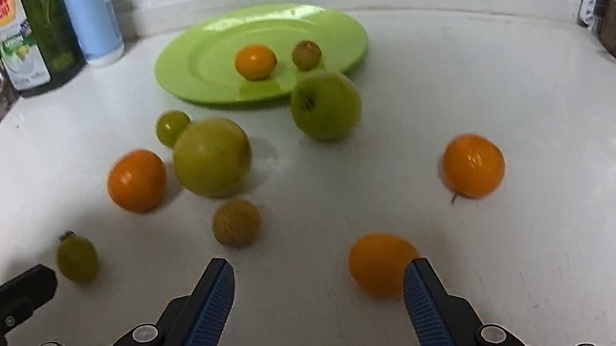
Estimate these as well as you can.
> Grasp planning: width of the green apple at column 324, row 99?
4.8 centimetres
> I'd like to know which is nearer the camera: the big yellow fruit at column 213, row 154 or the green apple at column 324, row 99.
the big yellow fruit
